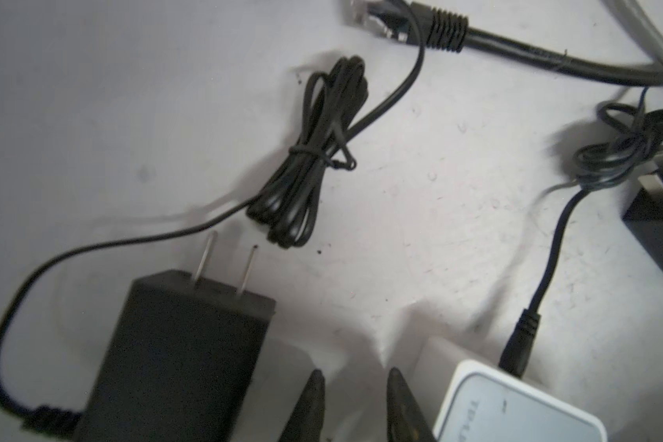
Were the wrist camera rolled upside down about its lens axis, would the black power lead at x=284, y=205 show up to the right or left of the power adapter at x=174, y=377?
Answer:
left
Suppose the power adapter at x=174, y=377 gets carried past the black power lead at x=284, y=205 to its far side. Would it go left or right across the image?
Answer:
right
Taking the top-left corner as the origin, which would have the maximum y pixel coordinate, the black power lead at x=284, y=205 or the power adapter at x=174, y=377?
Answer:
the power adapter
